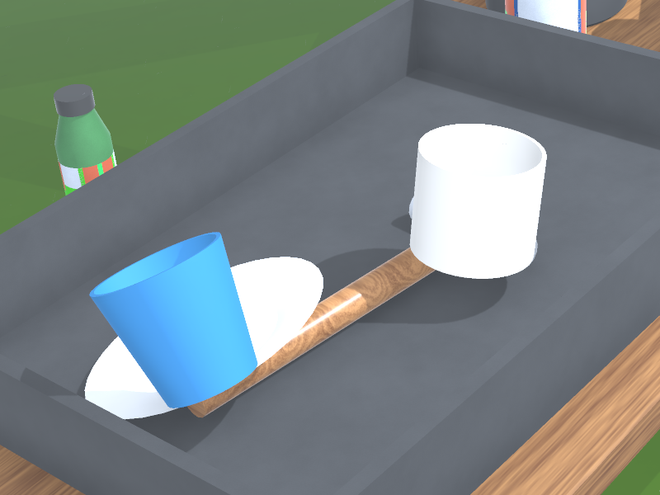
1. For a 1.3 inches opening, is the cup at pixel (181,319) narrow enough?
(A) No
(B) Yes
A
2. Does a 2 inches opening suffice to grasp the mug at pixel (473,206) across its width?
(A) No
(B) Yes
A
